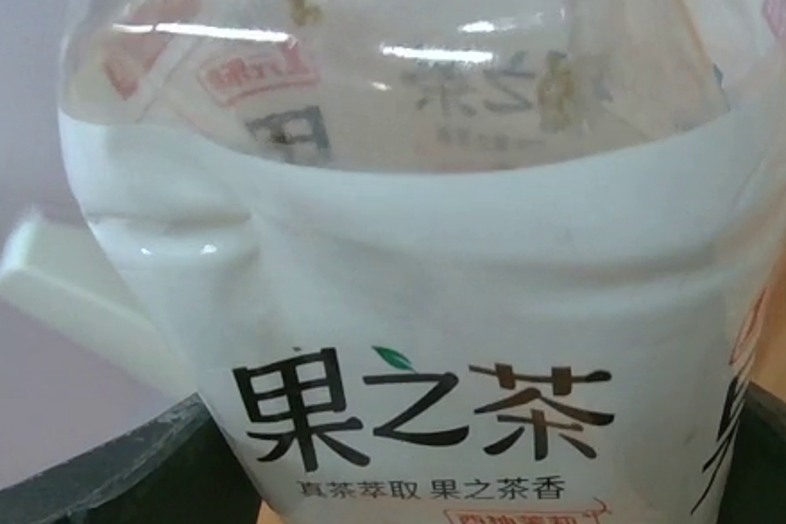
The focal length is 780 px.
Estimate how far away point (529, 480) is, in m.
0.103
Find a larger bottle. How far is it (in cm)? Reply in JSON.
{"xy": [430, 154], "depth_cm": 8.6}
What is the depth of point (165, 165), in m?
0.080
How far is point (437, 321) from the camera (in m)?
0.086
